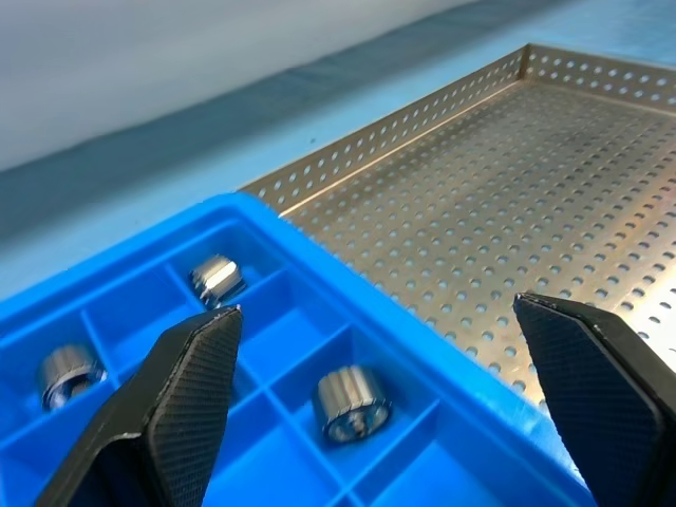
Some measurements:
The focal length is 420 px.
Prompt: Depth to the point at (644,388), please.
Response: Close to 6.3 centimetres.

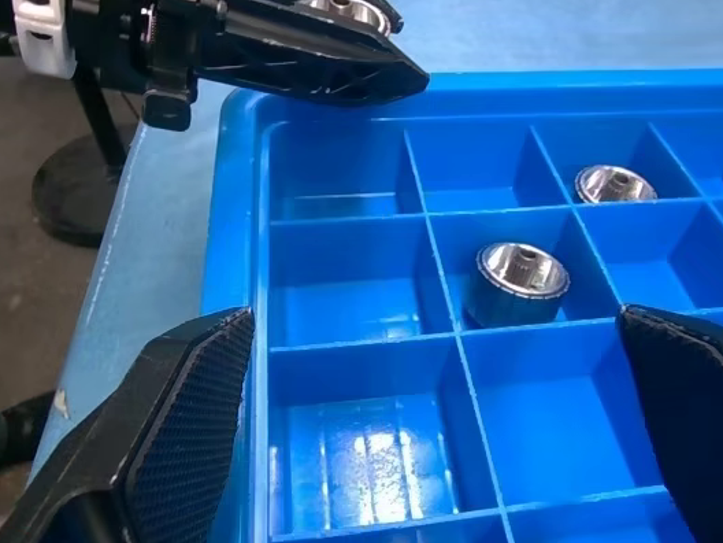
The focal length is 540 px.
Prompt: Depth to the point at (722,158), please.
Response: Close to 25.6 centimetres.

